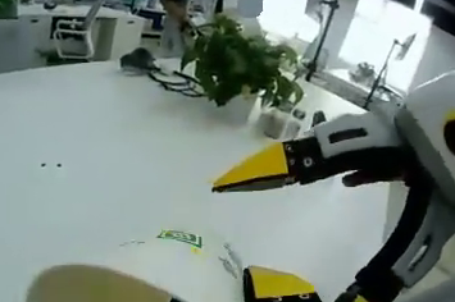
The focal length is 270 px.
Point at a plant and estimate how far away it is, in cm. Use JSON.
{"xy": [236, 64], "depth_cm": 72.4}
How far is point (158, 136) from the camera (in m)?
0.660
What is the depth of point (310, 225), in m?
0.528
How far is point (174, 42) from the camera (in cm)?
150.0
